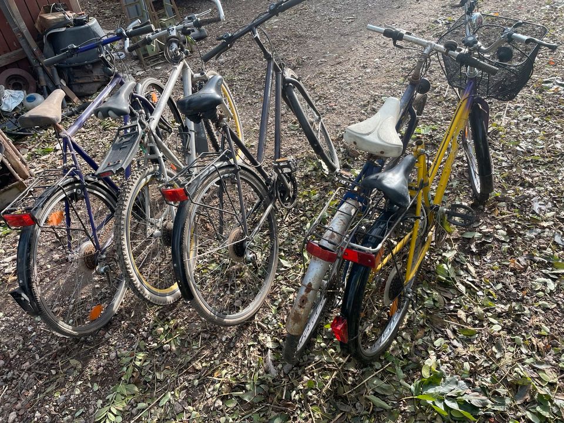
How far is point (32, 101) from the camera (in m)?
6.355
